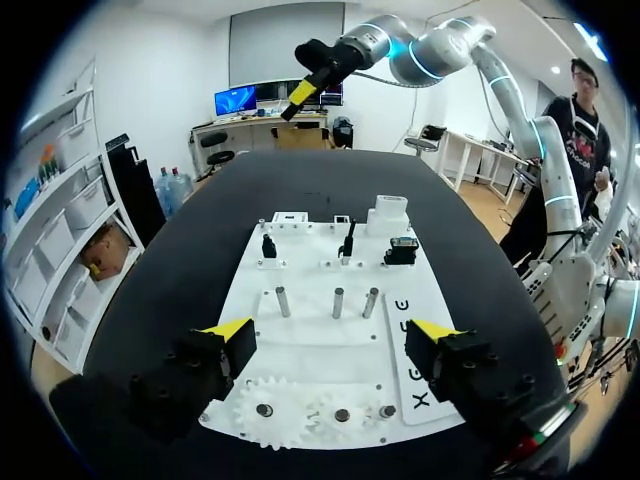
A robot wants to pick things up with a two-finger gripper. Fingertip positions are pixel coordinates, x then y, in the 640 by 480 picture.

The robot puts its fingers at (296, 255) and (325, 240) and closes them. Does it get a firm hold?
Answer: No

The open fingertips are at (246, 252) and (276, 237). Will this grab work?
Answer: No

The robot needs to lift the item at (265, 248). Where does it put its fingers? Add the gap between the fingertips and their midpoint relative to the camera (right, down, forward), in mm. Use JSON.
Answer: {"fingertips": [[253, 263], [286, 248]], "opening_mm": 47, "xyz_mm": [-72, 14, 250]}

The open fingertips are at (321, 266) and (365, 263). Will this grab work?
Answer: No

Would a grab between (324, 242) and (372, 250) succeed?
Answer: Yes

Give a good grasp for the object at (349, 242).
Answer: [[326, 247], [370, 243]]

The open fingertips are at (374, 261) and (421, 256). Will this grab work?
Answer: Yes

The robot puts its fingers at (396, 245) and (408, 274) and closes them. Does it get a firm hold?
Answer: Yes

